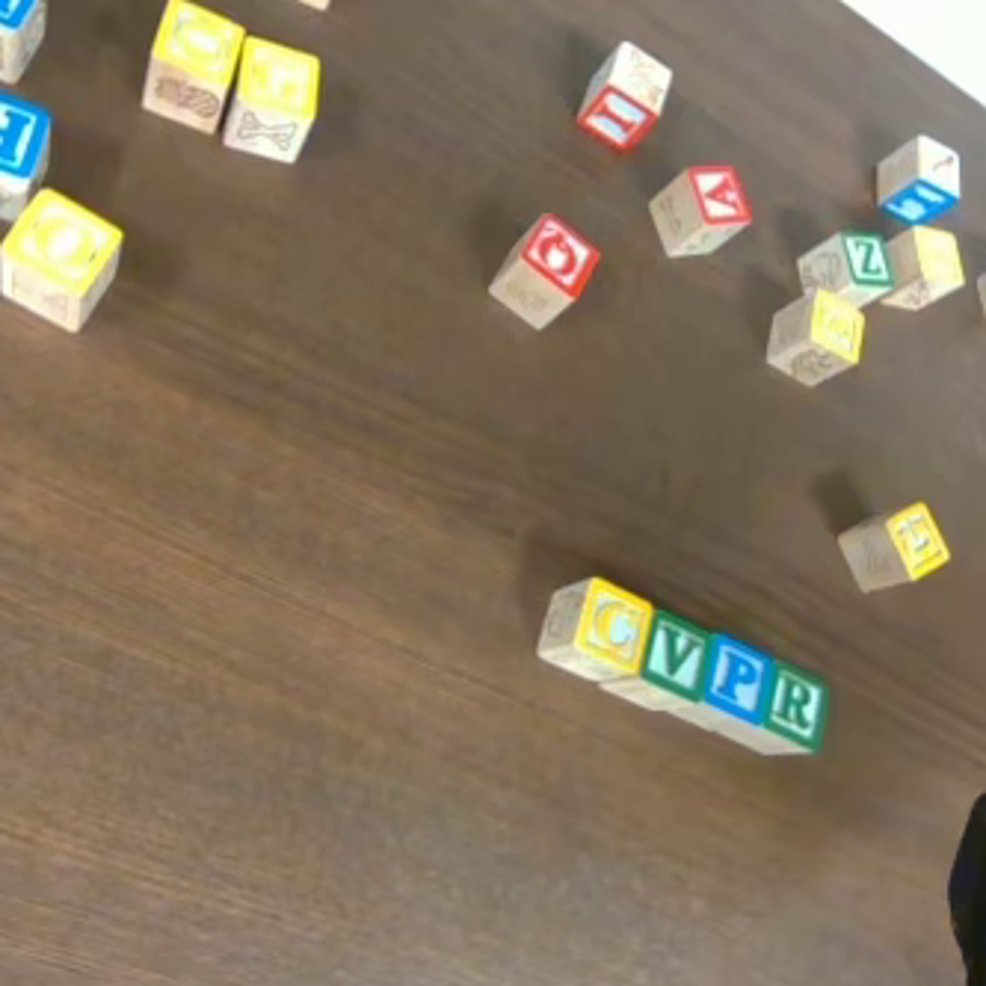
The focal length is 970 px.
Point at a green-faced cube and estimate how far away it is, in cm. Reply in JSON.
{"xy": [845, 267], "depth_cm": 48.5}
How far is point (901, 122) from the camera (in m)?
0.580
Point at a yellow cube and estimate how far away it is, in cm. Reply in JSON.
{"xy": [60, 247], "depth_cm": 32.2}
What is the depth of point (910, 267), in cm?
51.4
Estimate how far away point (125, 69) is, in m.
0.383
